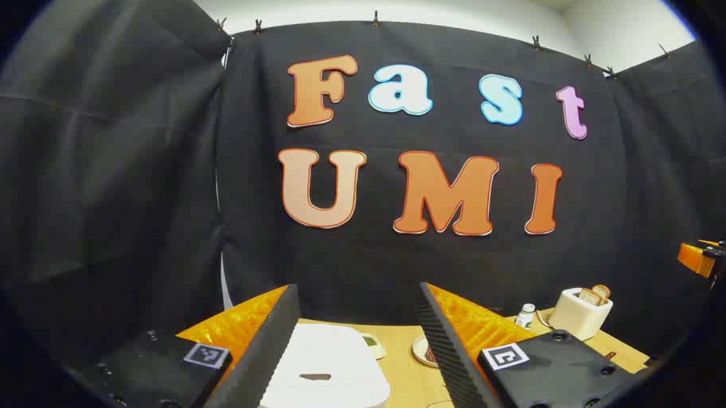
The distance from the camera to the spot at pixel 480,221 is 80.2 centimetres.
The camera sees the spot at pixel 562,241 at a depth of 74.6 centimetres.
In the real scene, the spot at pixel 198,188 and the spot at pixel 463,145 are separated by 96.4 centimetres, point to point.
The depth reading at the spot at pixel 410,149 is 82.8 centimetres.
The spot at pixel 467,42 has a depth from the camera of 75.5 centimetres.
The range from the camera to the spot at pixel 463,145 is 80.0 centimetres.
